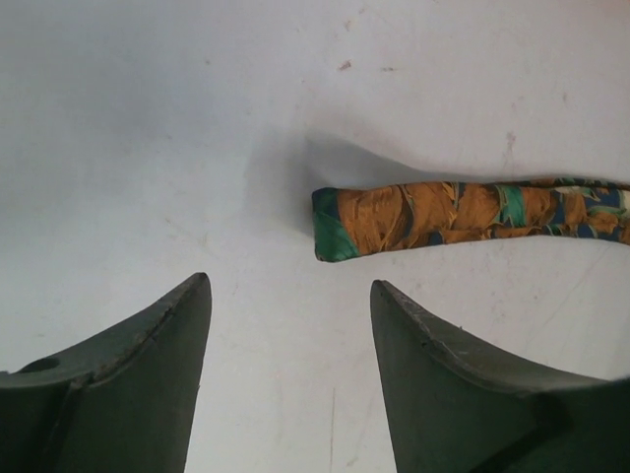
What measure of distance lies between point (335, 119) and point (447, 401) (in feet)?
0.57

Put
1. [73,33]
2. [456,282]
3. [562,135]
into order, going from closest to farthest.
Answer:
[73,33]
[456,282]
[562,135]

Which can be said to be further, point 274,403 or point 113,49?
point 274,403

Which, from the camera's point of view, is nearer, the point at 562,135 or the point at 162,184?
the point at 162,184

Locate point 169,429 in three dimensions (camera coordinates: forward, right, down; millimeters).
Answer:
(101, -35, 47)

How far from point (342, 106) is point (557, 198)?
0.19 metres

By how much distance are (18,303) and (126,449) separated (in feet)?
0.39

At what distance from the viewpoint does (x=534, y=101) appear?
31.3 cm

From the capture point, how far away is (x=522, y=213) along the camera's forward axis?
0.30m

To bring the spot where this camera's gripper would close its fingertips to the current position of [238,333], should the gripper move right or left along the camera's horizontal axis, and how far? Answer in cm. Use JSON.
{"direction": "left", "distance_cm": 2.9}

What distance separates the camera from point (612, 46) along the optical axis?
13.95 inches

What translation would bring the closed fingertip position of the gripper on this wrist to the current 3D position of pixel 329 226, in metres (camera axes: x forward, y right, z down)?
(0.041, 0.016, -0.023)

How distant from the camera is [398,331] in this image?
110 mm

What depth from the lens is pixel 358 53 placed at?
0.23 meters

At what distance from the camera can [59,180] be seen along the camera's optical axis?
0.16 m

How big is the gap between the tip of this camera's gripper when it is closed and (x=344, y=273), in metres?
0.10

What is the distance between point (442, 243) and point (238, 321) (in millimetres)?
140

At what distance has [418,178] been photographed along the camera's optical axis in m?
0.27

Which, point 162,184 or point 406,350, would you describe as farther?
point 162,184

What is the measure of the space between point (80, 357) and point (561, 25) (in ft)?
1.21

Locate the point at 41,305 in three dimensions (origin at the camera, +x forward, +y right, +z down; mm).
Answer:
(165, -111, 28)

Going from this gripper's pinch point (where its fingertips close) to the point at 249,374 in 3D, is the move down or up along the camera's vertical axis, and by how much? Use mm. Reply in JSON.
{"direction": "down", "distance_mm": 56}

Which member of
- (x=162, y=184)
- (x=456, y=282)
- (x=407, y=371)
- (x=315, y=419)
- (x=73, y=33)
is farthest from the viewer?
(x=456, y=282)

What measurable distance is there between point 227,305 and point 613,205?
34.8 cm

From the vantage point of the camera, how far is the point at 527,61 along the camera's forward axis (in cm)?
29.9

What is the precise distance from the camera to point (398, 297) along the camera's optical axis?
0.399 feet

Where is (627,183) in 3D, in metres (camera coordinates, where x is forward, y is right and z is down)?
(0.413, 0.296, -0.050)
